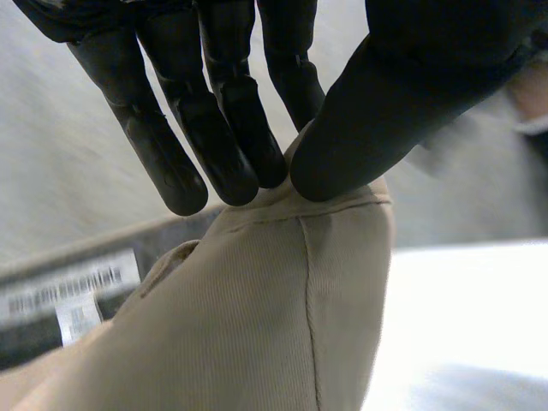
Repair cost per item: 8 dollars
- ok so the point at (84, 208) and the point at (467, 236), which one is further away from the camera in this shot
- The point at (467, 236)
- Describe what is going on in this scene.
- A black robotic hand is pinching the edge of a tan piece of fabric that has a stitched seam. Behind it are a blurry grey surface, a dark strip with white labels, and a bright white area at the lower right.
- depth from camera for the point at (482, 218)
Give it in millimeters.
- 1108 mm
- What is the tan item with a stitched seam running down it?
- It is a piece of fabric, possibly a garment.
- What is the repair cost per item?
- 8 dollars
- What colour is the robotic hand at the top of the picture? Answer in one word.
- Black
